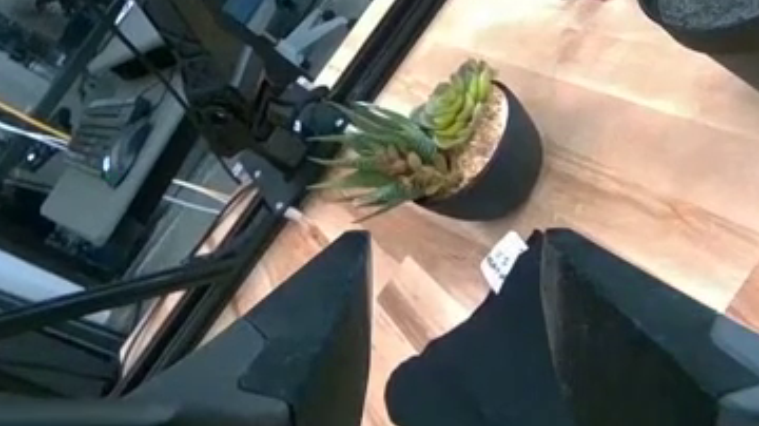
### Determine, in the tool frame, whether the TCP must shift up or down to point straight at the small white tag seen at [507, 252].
down

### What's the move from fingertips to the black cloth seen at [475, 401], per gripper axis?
right by 3.1 cm, down by 21.8 cm, forward by 21.4 cm

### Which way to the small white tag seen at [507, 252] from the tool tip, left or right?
right

